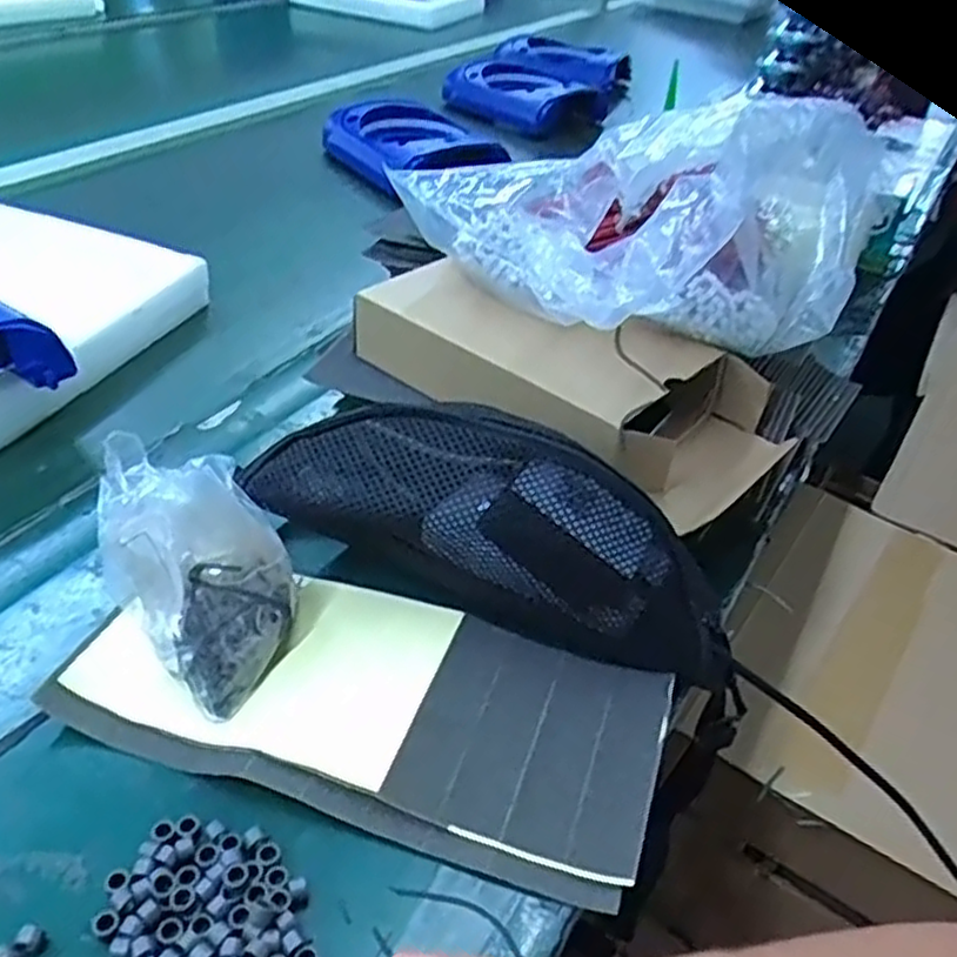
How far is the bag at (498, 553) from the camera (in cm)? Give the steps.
Opposite edges: (274, 445), (731, 675)
Actual size ≈ 28.6 cm
Size in pixels = √((731 − 274)² + (675 − 445)²) = 512 px
Focal length ≈ 850 px
Distance = focal length × actual size / size in pixels = 850 × 28.6 / 512 = 47.5 cm
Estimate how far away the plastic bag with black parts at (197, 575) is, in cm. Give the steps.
Opposite edges: (108, 435), (263, 674)
Actual size ≈ 14.8 cm
Size in pixels = √((263 − 108)² + (674 − 435)²) = 285 px
Distance = focal length × actual size / size in pixels = 850 × 14.8 / 285 = 44.1 cm
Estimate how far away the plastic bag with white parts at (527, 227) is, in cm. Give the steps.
Opposite edges: (457, 264), (903, 162)
Actual size ≈ 30.9 cm
Size in pixels = √((903 − 457)² + (264 − 162)²) = 458 px
Distance = focal length × actual size / size in pixels = 850 × 30.9 / 458 = 57.3 cm
